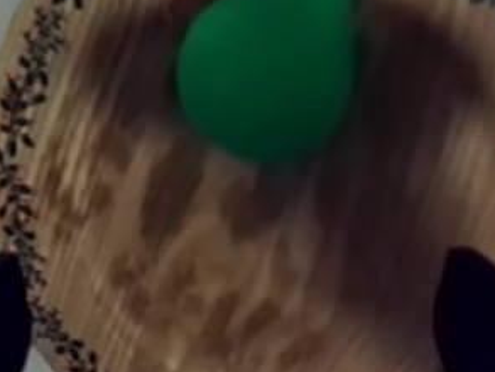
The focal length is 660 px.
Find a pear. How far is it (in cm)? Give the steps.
Pixel: (272, 66)
Edge pixels: (179, 45), (357, 45)
Size in pixels = 357 - 179 = 178 px
Real size: about 6.8 cm
Distance from the camera = focal length * real size / size in pixels = 660 * 6.8 / 178 = 25.2 cm
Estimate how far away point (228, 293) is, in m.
0.306
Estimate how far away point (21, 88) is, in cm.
30.2
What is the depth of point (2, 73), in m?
0.302
